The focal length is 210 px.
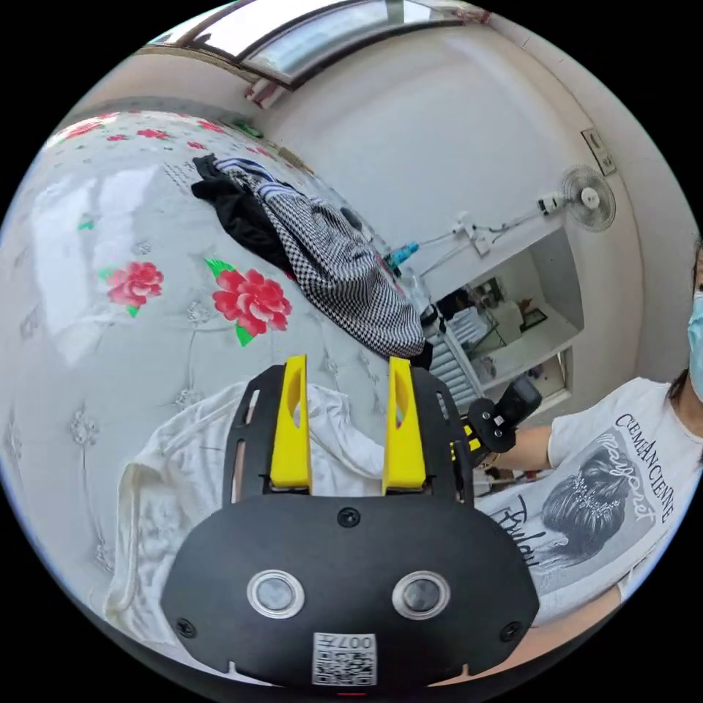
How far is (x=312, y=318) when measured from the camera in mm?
388

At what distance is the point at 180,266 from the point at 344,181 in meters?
1.405

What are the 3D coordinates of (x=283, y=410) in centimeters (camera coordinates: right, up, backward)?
(-3.0, -2.2, -8.3)

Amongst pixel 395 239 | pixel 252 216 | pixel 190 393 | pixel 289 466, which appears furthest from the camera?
pixel 395 239

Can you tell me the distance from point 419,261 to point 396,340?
3.634 feet

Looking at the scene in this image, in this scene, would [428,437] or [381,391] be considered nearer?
[428,437]

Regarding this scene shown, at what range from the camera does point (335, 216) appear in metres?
0.586

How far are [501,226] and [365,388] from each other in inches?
60.79

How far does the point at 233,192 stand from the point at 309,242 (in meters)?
0.221

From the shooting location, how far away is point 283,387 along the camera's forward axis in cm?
9.4

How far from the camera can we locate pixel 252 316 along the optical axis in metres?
0.277

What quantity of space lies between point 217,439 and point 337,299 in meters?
0.344

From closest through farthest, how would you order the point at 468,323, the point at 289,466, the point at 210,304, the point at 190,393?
the point at 289,466
the point at 190,393
the point at 210,304
the point at 468,323

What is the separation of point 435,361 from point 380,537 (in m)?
1.915

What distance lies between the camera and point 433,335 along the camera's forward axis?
160.7 centimetres

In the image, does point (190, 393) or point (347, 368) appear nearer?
point (190, 393)

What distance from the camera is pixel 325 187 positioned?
106.0 cm

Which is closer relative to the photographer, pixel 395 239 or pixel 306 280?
pixel 306 280

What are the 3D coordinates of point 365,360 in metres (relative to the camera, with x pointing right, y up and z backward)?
(0.028, -0.007, -0.463)

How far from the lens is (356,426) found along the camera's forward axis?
12.87 inches

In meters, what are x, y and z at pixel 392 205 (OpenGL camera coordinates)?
(0.262, 1.021, -1.154)

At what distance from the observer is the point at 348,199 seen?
1.180 meters

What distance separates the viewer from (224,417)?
0.181 m
